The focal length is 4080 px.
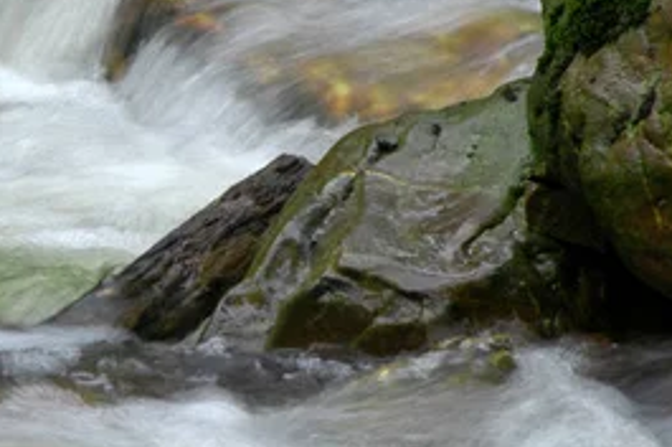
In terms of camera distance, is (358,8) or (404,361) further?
(358,8)

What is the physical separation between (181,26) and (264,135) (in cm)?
244

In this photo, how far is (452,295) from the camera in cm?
1335

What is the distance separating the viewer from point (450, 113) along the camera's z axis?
14892 mm

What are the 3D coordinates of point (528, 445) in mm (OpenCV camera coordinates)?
(516, 594, 10955)

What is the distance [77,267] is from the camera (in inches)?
662

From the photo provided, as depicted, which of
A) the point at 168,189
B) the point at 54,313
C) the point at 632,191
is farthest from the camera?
the point at 168,189

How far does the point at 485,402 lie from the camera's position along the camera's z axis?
37.9 feet

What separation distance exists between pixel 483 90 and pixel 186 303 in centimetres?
409

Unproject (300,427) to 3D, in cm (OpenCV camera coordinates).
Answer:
(-10, 58, 1152)

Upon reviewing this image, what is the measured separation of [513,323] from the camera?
13.3m

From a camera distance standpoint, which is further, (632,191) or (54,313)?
(54,313)

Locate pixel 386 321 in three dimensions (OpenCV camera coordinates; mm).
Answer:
(165, 318, 13322)

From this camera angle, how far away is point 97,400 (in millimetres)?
12477

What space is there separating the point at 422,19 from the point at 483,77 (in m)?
1.86

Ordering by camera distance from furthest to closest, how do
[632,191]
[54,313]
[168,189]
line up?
1. [168,189]
2. [54,313]
3. [632,191]

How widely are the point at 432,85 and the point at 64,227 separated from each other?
6.23 feet

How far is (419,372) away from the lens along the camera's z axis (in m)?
11.9

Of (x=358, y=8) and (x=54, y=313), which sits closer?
(x=54, y=313)

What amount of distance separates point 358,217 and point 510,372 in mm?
2064

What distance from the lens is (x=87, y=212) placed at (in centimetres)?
1859

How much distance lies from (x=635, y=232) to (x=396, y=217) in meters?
2.02

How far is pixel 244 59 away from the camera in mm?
20683
